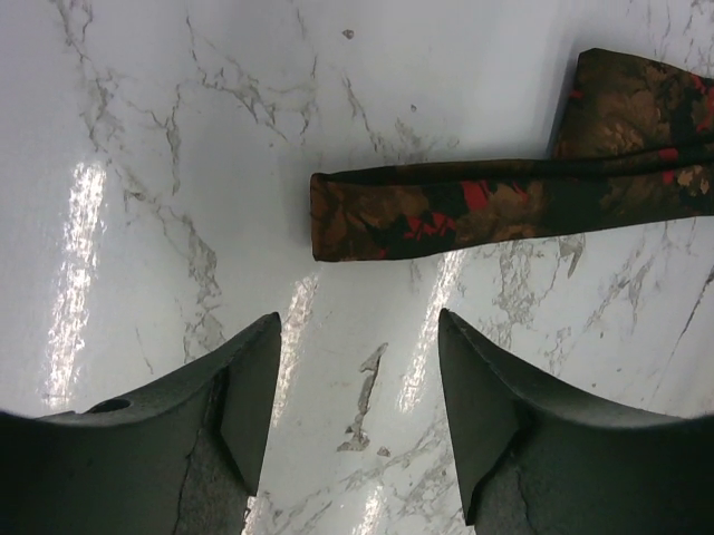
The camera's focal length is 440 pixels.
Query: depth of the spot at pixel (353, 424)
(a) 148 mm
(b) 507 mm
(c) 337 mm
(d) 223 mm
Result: d
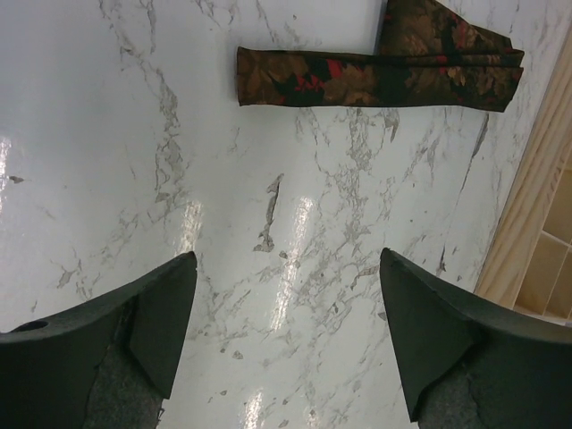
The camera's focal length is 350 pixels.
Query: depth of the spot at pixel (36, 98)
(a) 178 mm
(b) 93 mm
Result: a
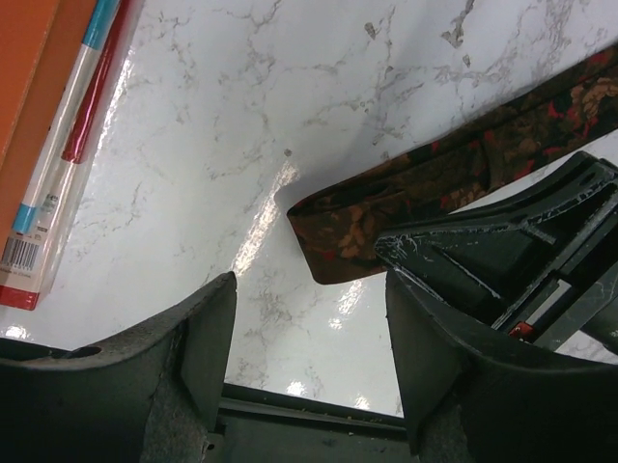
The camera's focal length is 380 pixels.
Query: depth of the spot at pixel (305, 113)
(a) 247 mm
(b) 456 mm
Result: a
